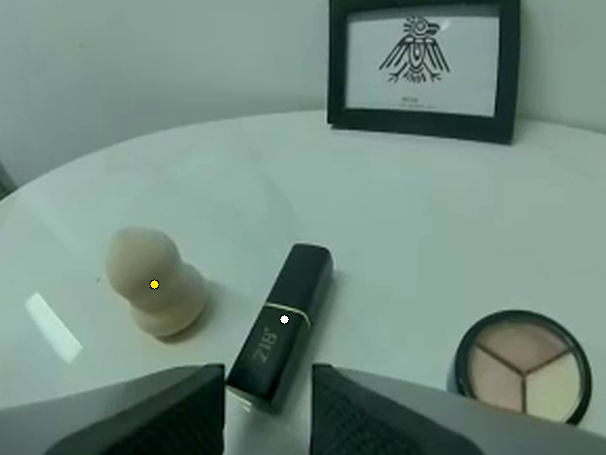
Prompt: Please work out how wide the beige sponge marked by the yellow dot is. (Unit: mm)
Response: 32 mm

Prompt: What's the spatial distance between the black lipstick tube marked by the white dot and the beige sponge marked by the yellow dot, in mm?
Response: 58 mm

